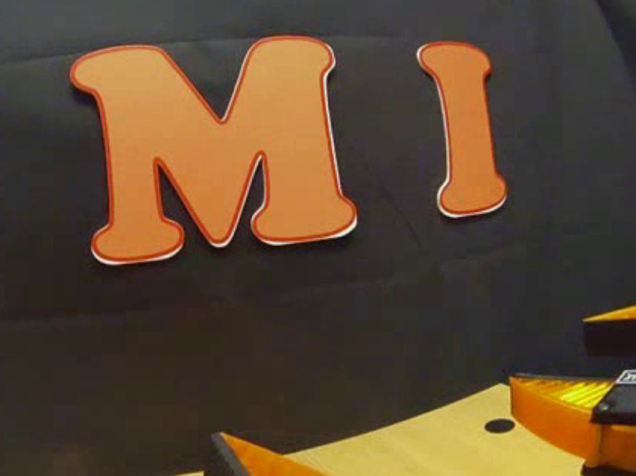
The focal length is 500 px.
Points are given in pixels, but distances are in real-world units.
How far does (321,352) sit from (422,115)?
44.0 centimetres

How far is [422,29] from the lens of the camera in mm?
757

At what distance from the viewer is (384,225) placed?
0.743m

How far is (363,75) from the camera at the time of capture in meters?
0.719

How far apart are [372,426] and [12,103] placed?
0.797 m

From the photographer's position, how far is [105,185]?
1.944 ft

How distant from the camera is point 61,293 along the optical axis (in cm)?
57.4

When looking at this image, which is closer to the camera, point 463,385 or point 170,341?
point 170,341

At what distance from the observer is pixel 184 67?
0.625m

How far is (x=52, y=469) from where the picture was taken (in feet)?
1.900

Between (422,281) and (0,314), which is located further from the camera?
(422,281)

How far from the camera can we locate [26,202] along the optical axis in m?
0.540

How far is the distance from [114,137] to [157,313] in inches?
11.17

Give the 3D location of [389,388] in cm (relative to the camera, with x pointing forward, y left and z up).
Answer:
(78.4, -14.0, -27.3)

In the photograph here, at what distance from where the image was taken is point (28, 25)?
52.4 centimetres

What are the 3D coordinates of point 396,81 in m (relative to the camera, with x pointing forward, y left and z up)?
(0.743, -0.147, 0.269)

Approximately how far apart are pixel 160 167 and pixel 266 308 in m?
0.282

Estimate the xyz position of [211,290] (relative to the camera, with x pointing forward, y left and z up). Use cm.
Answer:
(68.2, 15.1, -8.5)

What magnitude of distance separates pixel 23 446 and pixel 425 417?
0.662m

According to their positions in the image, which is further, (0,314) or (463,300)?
(463,300)

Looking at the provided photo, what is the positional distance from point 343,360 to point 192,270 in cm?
28.0
